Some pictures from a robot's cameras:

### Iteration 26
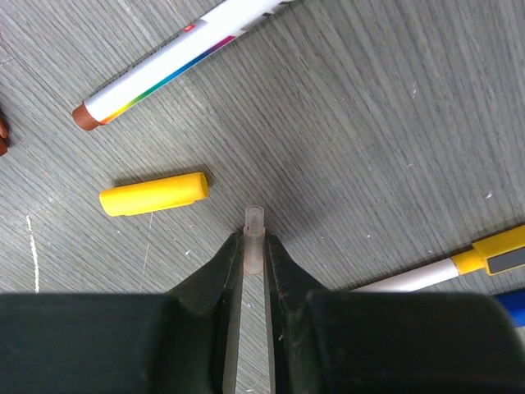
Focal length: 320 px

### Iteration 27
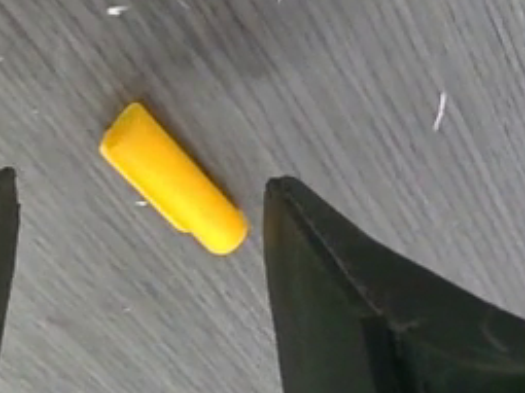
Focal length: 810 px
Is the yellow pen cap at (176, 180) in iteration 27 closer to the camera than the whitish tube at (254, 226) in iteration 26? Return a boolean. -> False
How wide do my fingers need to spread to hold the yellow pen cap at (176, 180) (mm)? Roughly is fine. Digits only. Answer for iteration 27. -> 14
